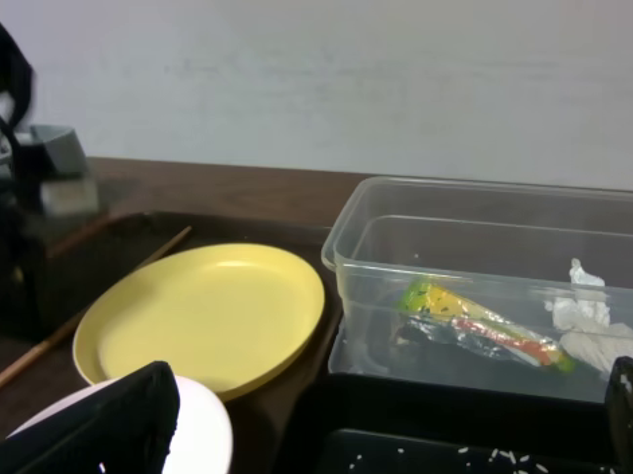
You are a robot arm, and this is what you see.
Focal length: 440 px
[request] Which way should the wrapper slide to reach the farther side edge of the photo, right or left?
Options: left | right
[reply] left
[request] If the camera pans steadily, which direction, left or right, makes the wrapper drop out of view soonest?
Options: right | left
[reply] left
[request] Suppose two grippers wait at opposite side edges of the image. Which one, left or right, has the longer reach to the yellow plate at pixel [215, 310]?
Options: right | left
[reply] right
